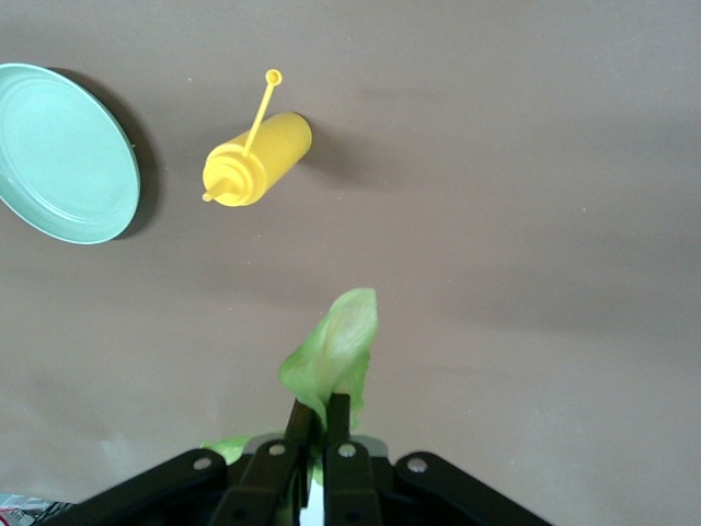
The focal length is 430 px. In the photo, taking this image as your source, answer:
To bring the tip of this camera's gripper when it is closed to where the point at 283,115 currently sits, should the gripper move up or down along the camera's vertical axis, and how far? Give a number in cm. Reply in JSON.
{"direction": "up", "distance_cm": 20.1}

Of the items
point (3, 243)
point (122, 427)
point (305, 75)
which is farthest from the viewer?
point (122, 427)

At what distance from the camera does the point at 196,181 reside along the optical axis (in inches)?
18.57

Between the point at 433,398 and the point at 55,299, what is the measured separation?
0.552 meters

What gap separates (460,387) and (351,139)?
13.66 inches

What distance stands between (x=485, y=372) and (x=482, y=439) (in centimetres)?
12.8

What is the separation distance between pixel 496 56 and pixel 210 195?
10.55 inches

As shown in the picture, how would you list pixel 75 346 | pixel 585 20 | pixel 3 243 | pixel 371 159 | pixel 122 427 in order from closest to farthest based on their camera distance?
pixel 585 20 → pixel 371 159 → pixel 3 243 → pixel 75 346 → pixel 122 427

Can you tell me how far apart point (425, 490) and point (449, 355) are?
449 mm

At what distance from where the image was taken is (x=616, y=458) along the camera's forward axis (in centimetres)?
57.3

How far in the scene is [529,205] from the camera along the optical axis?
0.422 metres

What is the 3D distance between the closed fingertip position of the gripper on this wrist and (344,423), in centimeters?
3.0

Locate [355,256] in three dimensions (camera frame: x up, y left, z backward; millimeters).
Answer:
(9, -2, -484)

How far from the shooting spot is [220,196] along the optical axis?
0.309 meters

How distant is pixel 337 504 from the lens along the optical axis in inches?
3.51

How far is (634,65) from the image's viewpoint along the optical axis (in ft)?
1.150

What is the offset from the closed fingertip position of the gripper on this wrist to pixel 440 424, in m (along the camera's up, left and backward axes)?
(-0.165, -0.134, -0.432)

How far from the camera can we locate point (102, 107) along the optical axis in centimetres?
41.8

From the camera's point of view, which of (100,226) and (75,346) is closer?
(100,226)

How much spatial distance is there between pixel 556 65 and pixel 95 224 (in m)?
0.524

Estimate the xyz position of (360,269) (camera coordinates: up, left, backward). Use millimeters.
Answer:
(-5, -9, -492)

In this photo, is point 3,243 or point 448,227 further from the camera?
point 3,243

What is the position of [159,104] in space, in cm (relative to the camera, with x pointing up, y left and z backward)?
(16.6, 20.1, -43.6)

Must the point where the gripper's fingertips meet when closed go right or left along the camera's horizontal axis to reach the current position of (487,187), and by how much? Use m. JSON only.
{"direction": "right", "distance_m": 0.145}

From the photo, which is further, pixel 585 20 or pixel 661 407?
pixel 661 407

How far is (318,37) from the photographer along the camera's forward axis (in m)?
0.381

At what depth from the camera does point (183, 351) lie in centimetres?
61.0
